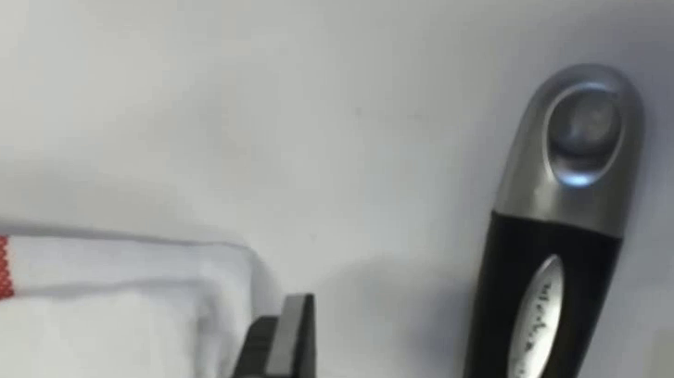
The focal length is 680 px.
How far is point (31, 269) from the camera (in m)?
0.189
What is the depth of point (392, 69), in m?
0.160
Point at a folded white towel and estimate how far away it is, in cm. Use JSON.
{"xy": [82, 370], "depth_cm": 17.7}
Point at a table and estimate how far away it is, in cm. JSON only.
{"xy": [147, 92], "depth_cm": 17.7}
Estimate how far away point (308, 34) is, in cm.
16.1
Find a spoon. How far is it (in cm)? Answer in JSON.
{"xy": [559, 251], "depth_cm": 15.4}
